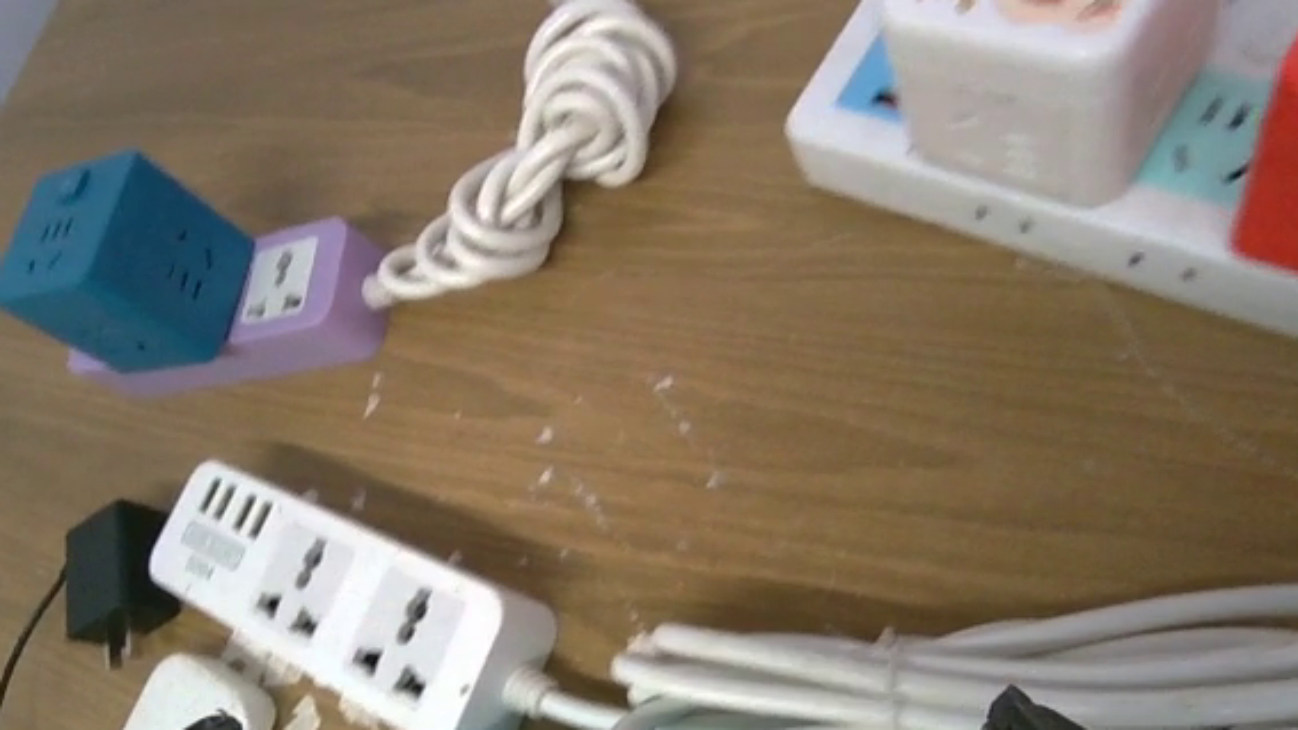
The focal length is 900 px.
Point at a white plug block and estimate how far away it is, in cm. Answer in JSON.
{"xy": [1047, 30], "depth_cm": 17.9}
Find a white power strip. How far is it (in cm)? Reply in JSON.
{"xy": [413, 637], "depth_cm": 26.7}
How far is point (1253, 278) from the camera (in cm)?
20.5
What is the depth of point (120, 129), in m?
0.518
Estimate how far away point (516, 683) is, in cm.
26.3
